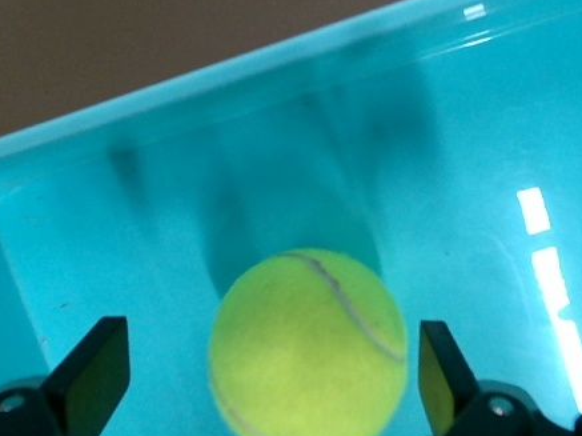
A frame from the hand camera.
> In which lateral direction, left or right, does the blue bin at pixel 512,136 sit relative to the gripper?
right
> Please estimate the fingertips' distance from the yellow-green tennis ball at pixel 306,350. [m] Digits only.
0.029
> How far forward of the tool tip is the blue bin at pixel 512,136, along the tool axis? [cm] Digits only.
1.9
